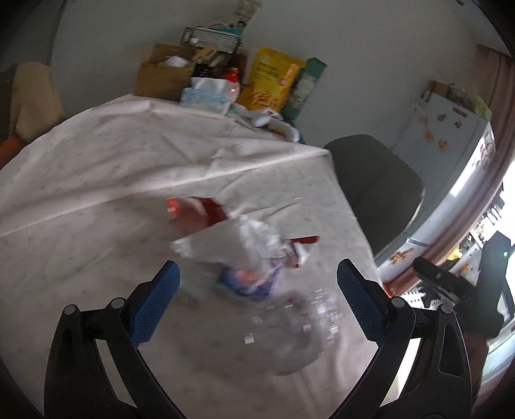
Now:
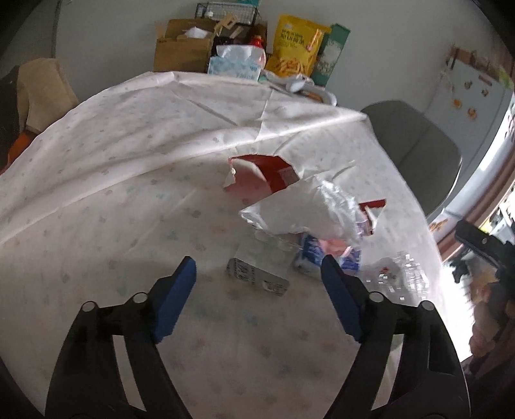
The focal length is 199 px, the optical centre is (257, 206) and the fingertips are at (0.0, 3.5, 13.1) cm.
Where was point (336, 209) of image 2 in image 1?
[251, 246]
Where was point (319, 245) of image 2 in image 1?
[234, 274]
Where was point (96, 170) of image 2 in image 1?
[71, 194]
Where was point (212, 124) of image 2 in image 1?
[170, 160]
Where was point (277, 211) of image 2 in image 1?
[203, 244]
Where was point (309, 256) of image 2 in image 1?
[228, 282]
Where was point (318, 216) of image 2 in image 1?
[234, 251]
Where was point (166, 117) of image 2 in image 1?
[133, 148]
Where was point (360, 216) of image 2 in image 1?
[278, 252]
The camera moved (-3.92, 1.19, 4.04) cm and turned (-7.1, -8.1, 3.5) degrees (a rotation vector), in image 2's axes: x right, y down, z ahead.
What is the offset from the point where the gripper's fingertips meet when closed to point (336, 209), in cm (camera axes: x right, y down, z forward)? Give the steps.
Match in image 1: (251, 246)
Lens distortion: too large to triangulate
Depth by eye: about 15.0 cm
Right of the camera: about 6.3 cm
Down from the camera: about 0.3 cm
From the fingertips = (right, down, depth) - fingertips = (6.3, 0.3, 15.0) - (0.0, 3.5, 13.1) = (6.3, -3.2, 1.9) cm
If I closed now, would that point be between the fingertips? no
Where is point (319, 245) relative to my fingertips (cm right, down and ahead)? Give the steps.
Match in image 1: (234, 274)
Lens distortion: too large to triangulate
Depth by eye: about 14.6 cm
Right of the camera: about 4.8 cm
Down from the camera: about 3.0 cm
From the fingertips = (right, down, depth) - fingertips = (4.8, 3.0, 14.6) - (0.0, 3.5, 13.1) = (4.8, -0.5, 1.5) cm
If I closed now, would that point be between the fingertips? no
